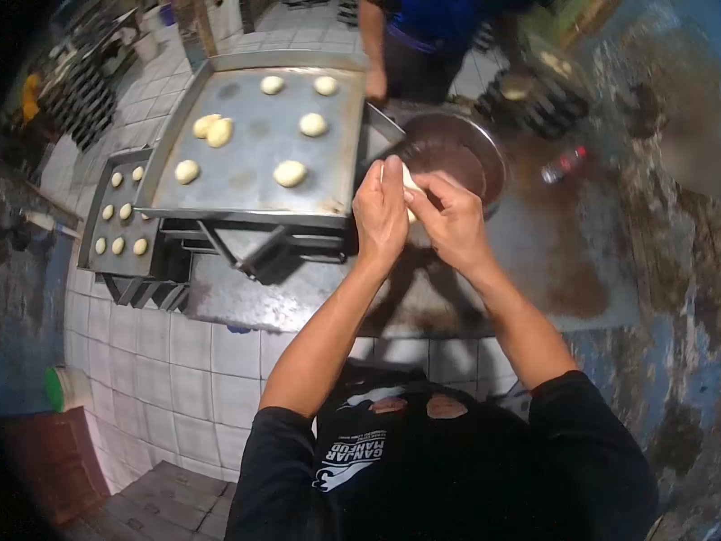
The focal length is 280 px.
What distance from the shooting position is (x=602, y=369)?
1031 millimetres

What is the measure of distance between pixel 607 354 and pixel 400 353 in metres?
1.193

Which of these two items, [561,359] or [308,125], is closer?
[561,359]

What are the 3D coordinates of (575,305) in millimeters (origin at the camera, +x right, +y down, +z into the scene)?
(758, 131, 760)

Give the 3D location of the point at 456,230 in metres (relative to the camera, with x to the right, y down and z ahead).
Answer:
(0.106, -0.044, 0.293)

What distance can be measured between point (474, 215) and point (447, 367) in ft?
4.347

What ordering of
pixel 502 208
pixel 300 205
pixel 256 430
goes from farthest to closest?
pixel 502 208
pixel 300 205
pixel 256 430

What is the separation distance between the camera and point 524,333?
30.4cm

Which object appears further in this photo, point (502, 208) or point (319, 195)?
point (502, 208)

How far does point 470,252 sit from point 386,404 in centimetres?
24.2

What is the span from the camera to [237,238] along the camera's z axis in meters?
0.527

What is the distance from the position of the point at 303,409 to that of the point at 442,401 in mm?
194

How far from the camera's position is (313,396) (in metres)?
0.321

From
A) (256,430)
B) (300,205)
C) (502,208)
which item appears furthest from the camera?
(502,208)

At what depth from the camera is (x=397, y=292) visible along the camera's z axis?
28.50 inches

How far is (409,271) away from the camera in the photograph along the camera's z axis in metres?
0.732

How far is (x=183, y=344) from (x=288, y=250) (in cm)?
112.8

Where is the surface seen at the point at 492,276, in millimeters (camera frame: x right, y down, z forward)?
(153, 7, 296)

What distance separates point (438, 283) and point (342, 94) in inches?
21.52

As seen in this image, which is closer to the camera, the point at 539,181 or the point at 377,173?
the point at 377,173

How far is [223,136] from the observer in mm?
497

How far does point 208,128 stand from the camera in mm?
495

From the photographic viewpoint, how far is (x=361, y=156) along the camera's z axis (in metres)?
0.603
